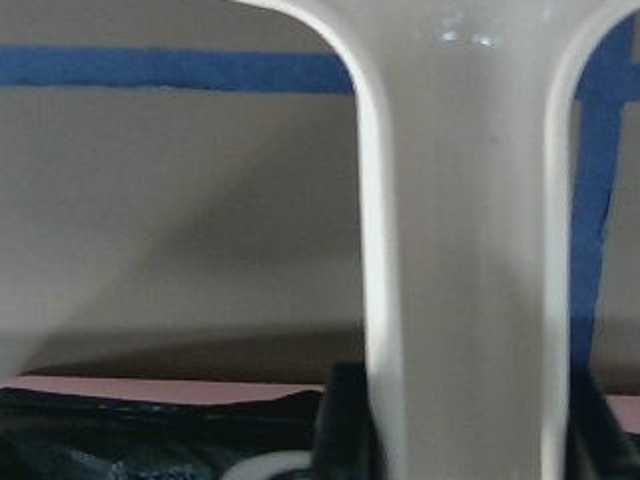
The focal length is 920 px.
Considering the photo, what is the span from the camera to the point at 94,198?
0.234 metres

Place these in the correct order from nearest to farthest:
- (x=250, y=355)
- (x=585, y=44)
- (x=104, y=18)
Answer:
(x=585, y=44) < (x=104, y=18) < (x=250, y=355)

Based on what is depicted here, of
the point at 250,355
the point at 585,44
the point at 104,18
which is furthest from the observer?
the point at 250,355

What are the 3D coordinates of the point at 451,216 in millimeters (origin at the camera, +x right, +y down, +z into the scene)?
(20, -4, 137)

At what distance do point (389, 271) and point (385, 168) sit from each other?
1.6cm

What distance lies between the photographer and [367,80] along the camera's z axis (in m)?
0.135

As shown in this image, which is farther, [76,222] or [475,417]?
[76,222]

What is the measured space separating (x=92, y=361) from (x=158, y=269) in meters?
0.032

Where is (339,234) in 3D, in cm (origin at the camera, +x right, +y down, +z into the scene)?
(0.5, -0.2, 23.5)

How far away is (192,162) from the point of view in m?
0.231

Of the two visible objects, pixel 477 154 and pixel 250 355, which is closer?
pixel 477 154

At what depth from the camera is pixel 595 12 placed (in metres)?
0.130

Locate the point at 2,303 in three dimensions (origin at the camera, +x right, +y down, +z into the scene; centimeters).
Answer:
(-8.1, 1.6, 24.4)

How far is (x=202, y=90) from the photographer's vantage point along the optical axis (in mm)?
225

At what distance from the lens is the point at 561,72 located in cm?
13.1

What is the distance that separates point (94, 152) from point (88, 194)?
0.011 meters

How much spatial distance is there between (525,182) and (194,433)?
101 millimetres

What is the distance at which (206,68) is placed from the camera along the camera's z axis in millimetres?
223

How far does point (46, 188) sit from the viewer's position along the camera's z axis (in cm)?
23.4

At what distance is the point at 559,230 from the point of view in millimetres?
136

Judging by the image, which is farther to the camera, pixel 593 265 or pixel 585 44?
pixel 593 265

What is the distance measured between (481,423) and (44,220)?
138 millimetres

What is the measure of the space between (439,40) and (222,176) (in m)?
0.107
